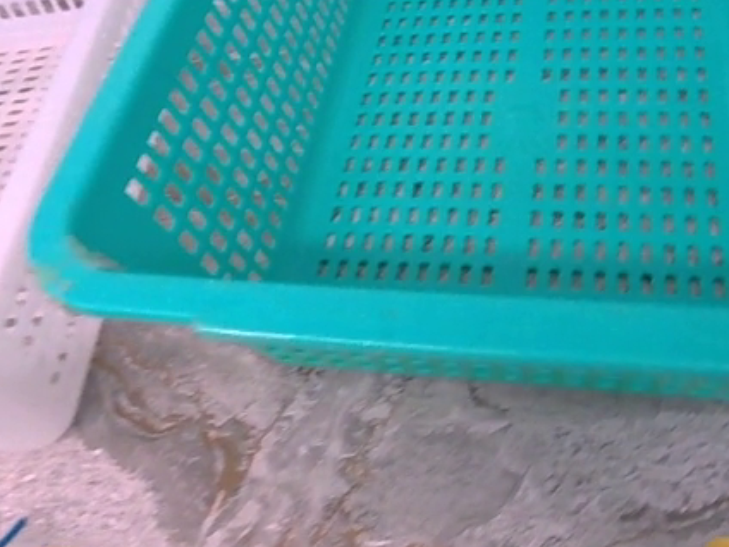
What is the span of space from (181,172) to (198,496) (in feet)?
0.395

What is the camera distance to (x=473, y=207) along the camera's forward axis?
0.979 ft

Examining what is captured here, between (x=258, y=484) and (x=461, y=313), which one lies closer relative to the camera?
(x=461, y=313)

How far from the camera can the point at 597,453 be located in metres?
0.231

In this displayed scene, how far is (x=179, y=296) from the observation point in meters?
0.172

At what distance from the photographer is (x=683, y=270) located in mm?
260

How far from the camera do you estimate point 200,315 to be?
16.7 centimetres

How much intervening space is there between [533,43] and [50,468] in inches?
11.95

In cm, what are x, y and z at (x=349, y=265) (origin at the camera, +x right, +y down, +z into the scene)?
(-0.6, -0.3, 29.4)

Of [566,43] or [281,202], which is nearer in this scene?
[281,202]

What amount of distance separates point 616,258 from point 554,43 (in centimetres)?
13.8

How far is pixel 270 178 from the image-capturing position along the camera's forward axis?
0.293 metres

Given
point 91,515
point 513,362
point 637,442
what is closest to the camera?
point 513,362

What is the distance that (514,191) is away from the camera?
29.9 centimetres

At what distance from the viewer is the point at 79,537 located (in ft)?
0.824

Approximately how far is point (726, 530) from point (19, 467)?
0.268 metres

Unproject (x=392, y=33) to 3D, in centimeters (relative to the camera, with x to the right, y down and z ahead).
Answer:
(1.6, -13.1, 37.7)

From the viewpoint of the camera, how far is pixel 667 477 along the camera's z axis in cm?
22.1

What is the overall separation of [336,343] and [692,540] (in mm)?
143

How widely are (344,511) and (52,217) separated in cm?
13.7

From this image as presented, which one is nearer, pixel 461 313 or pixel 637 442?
pixel 461 313

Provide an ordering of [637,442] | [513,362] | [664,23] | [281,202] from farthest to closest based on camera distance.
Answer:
1. [664,23]
2. [281,202]
3. [637,442]
4. [513,362]

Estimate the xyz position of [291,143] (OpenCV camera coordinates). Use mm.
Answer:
(-33, -58, 310)
